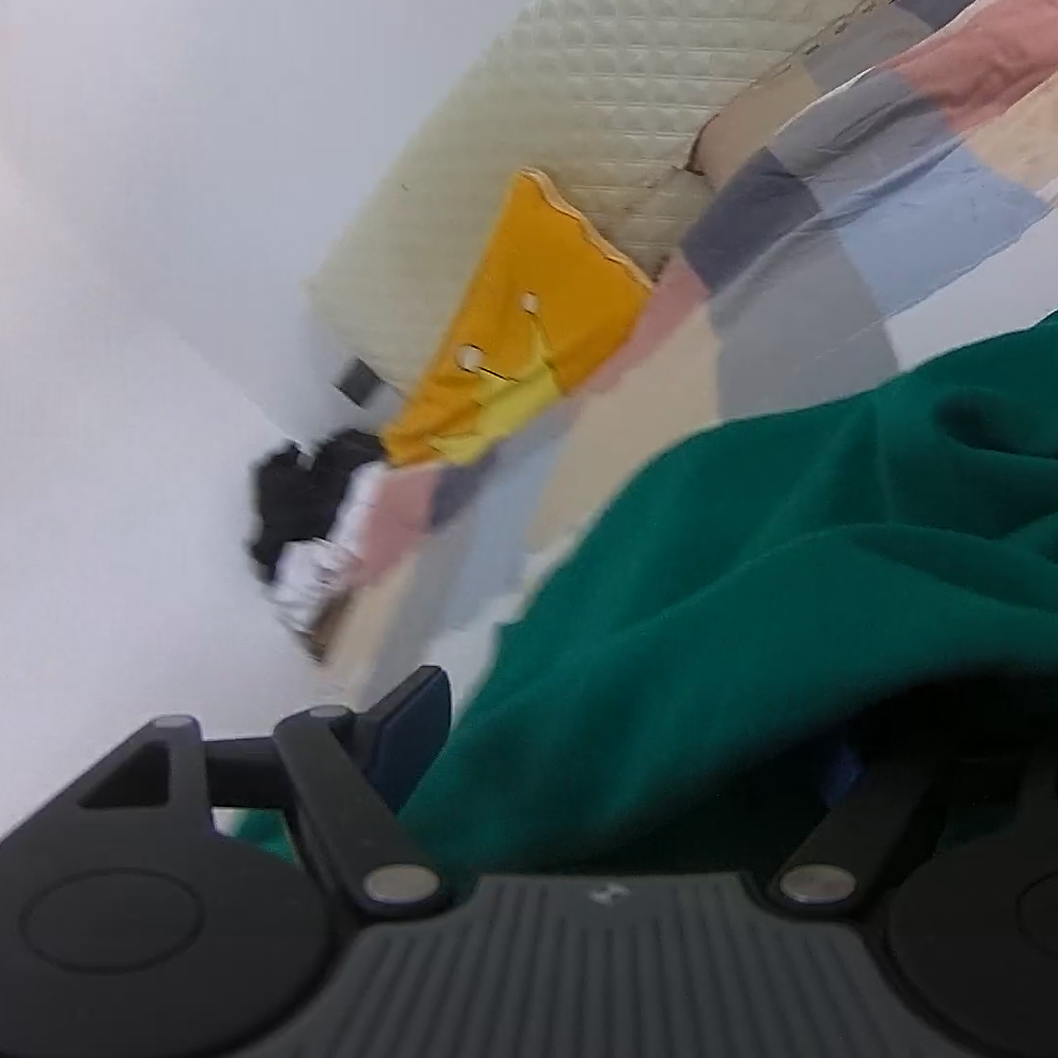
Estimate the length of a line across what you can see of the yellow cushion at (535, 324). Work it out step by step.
Real span ≈ 43.2 cm
Endpoints: (464, 463), (588, 223)
Apparent span = √((588 − 464)² + (463 − 223)²) = 270 px
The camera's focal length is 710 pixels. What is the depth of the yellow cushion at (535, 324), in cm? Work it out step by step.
Depth = focal length × real span ÷ apparent span = 710 × 43.2 ÷ 270 = 113.6 cm
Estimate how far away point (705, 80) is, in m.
0.953
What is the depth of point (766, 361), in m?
0.601
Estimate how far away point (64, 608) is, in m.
1.150
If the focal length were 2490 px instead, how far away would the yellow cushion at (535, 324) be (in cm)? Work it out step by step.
Depth = focal length × real span ÷ apparent span = 2490 × 43.2 ÷ 270 = 398.4 cm
